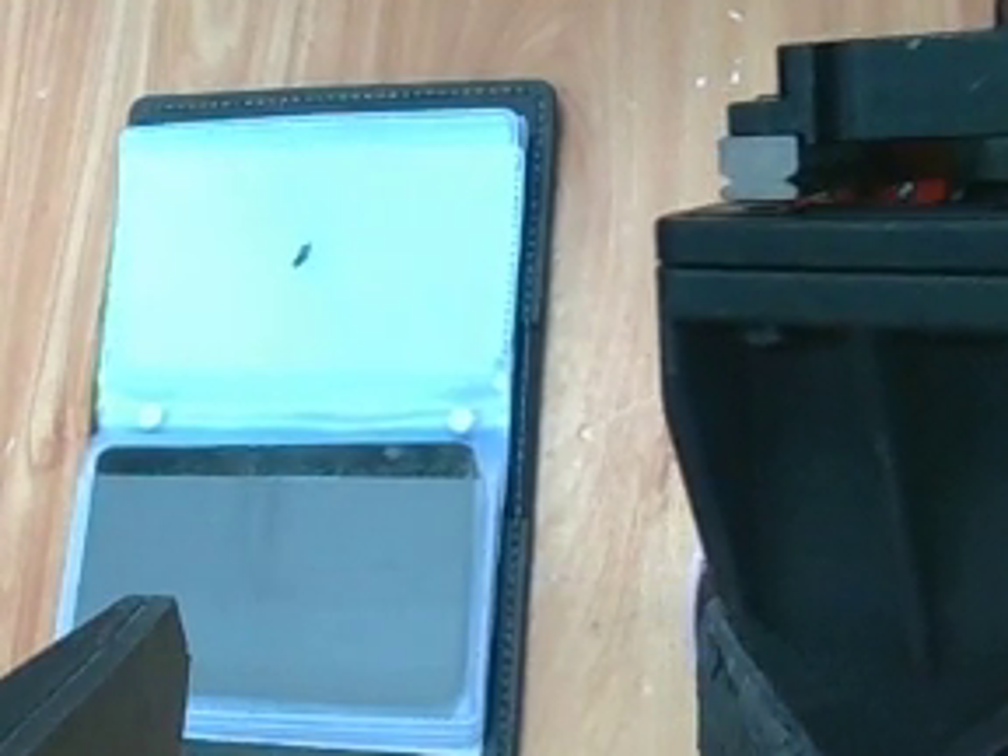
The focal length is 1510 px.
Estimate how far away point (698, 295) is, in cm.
15.8
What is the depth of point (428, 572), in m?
0.31
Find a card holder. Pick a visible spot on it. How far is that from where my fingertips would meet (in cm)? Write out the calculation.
Where the fingertips would meet: at (423, 641), depth ~ 14.9 cm
Card holder: at (306, 495), depth ~ 31.8 cm
Forward = object depth - fingertip depth = 31.8 - 14.9 = 16.9 cm
Right of the fingertips ~ -3.2 cm
Down from the fingertips ~ -0.8 cm
Straight-line distance = sqrt(forward**2 + right**2 + down**2) = sqrt(16.9**2 + (-3.2)**2 + (-0.8)**2) = 17.2 cm
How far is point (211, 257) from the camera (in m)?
0.34
